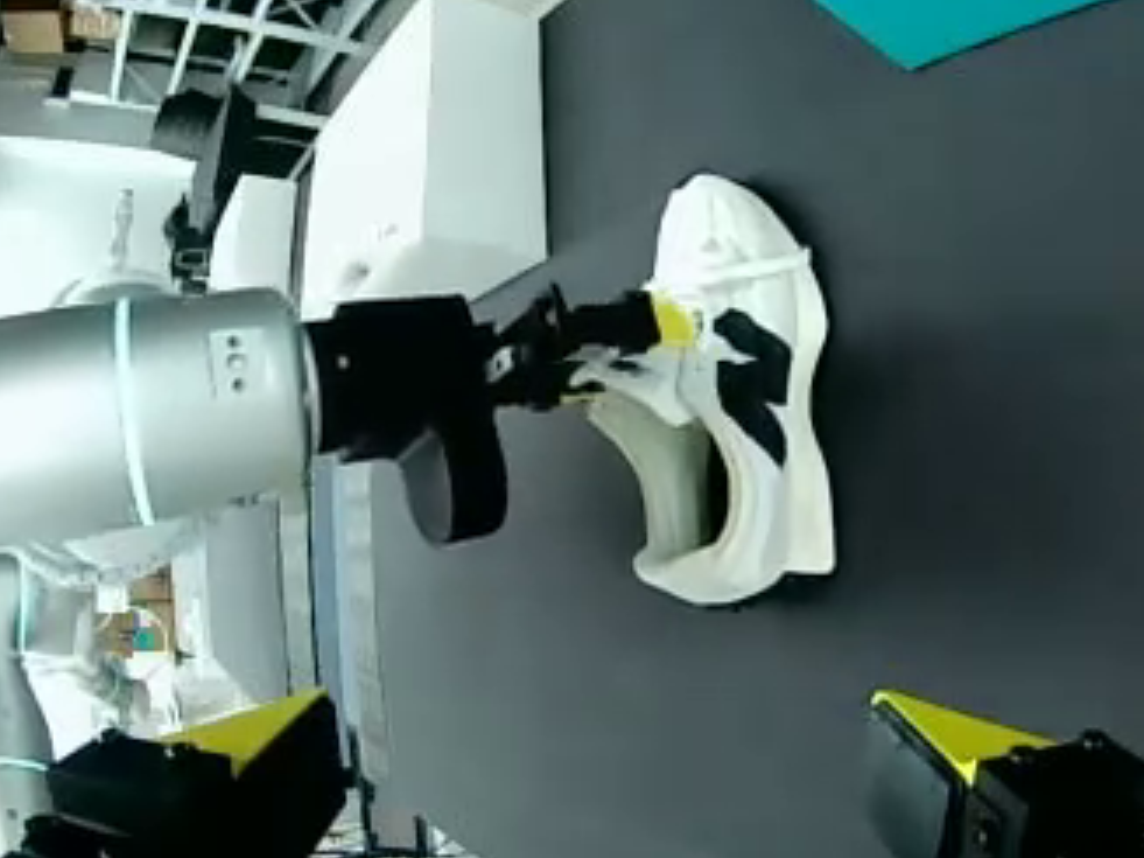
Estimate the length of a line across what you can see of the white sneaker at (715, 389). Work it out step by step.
Physical size ≈ 13.2 cm
Endpoints: (602, 393), (809, 387)
Size in pixels = √((809 - 602)² + (393 - 387)²) = 207 px
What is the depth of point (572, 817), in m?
0.65
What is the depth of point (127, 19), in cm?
309.3
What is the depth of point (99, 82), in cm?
371.8
